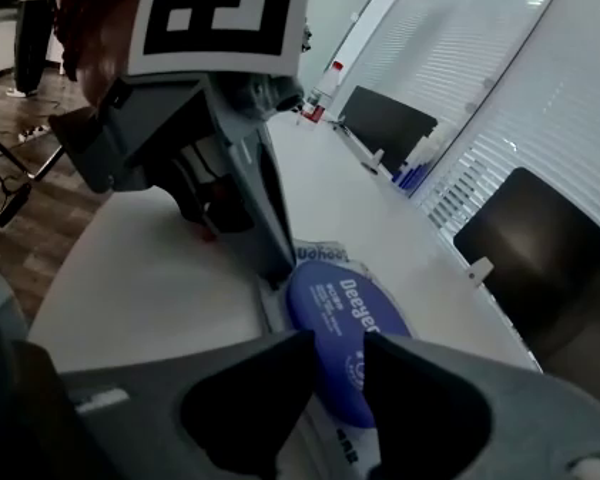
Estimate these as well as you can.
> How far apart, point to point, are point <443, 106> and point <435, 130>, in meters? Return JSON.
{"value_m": 0.130}
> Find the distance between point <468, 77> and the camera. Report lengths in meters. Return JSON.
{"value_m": 0.422}
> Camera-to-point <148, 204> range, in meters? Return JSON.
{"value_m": 0.170}
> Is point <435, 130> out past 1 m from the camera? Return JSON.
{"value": false}
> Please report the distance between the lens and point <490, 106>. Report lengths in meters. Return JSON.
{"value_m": 0.360}
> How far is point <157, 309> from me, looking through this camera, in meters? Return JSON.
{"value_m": 0.119}
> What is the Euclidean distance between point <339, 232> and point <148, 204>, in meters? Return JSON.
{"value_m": 0.214}
